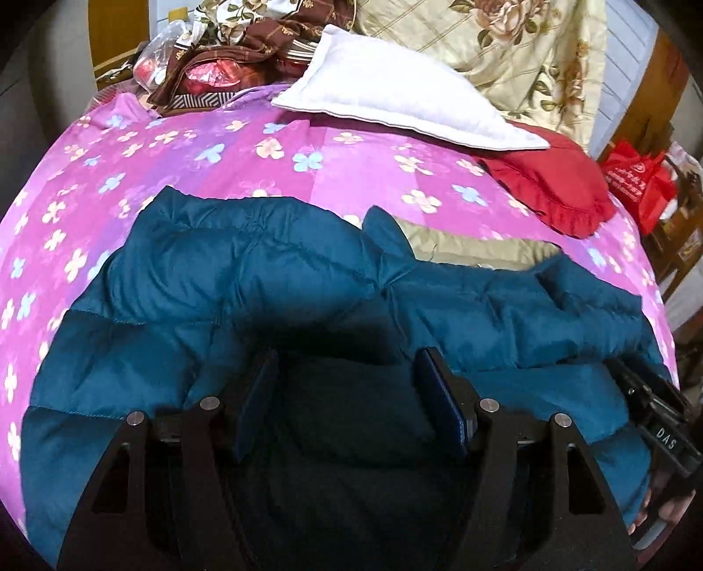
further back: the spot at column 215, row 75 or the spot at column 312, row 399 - the spot at column 215, row 75
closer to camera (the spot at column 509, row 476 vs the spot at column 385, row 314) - the spot at column 509, row 476
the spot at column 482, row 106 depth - 33.4 centimetres
